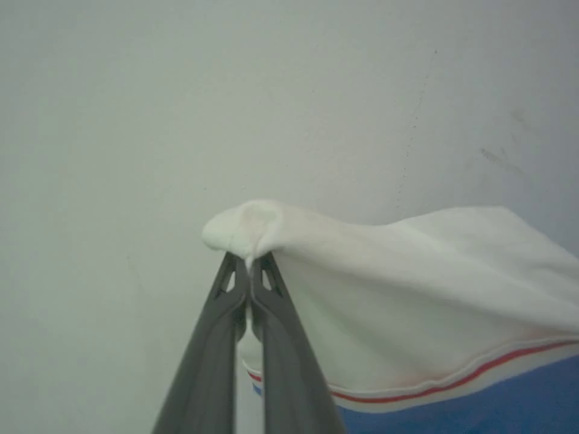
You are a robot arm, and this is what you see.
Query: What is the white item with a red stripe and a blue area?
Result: It is a piece of cloth, possibly a garment.
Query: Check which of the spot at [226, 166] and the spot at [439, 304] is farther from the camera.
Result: spot at [226, 166]
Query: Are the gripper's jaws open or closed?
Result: The gripper's jaws are closed at the tips, pinching the fabric.
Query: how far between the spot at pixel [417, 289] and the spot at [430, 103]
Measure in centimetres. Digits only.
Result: 19.1
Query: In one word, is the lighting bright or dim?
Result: Dim.
